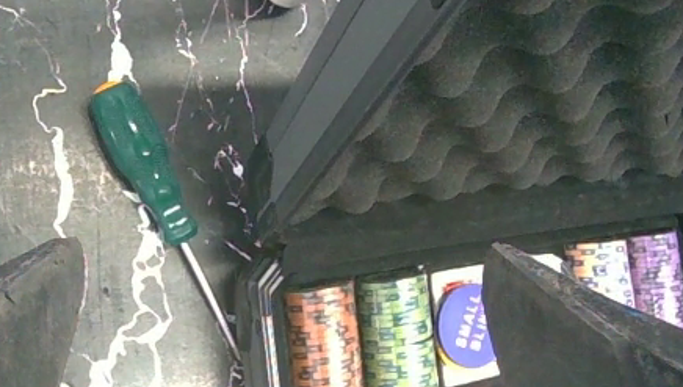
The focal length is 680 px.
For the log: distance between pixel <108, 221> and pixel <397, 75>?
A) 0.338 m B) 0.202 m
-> B
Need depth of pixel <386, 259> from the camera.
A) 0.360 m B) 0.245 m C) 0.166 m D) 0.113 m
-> A
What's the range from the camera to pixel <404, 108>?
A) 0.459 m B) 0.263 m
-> B
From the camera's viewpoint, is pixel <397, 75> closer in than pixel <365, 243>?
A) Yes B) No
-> A
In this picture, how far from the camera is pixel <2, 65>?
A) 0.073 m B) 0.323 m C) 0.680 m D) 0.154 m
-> B
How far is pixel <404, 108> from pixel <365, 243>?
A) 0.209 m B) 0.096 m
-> B
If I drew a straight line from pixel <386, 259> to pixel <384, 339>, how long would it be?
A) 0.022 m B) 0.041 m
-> B
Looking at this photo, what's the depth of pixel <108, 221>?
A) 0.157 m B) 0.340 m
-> B
